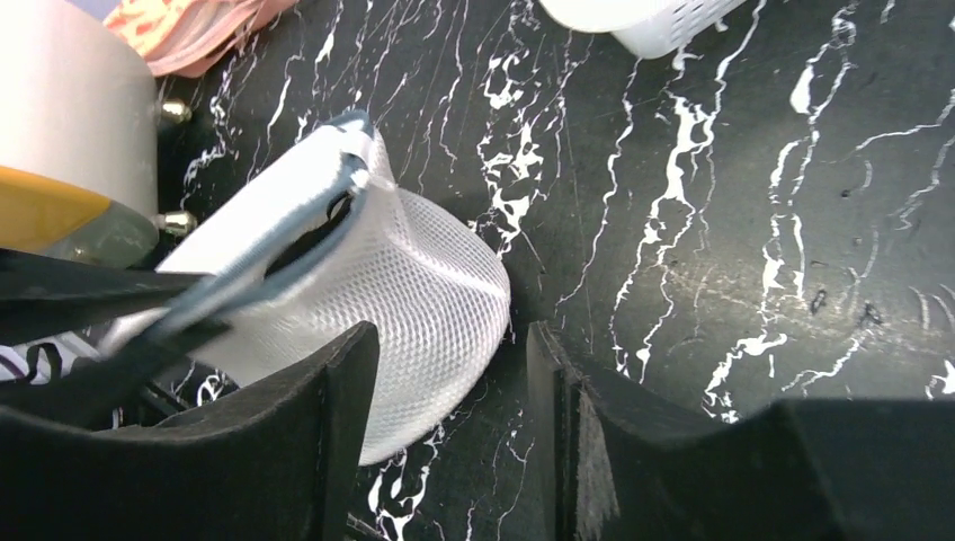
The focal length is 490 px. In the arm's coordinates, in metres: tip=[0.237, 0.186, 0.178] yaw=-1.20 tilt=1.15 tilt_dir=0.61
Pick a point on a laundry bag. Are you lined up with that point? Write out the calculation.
Laundry bag: at (317, 267)
Going straight down, the gripper lands at: (586, 355)
Gap right in the picture ≈ -0.063 m
Gap up in the picture ≈ 0.029 m
Picture right, in the arm's axes = (cos(yaw), sin(yaw)) = (cos(-1.20), sin(-1.20)) = (0.362, -0.932)
Picture up, in the arm's axes = (-sin(yaw), cos(yaw)) = (0.932, 0.362)
Move = gap right · picture right + gap up · picture up = -0.063 · (0.362, -0.932) + 0.029 · (0.932, 0.362) = (0.004, 0.069) m
Goal = tip + move = (0.237, 0.186) + (0.004, 0.069) = (0.241, 0.255) m
Distance to move = √(0.004² + 0.069²) = 0.069 m
Lined up (within 0.02 m)? 0.069 ≥ 0.02, so no
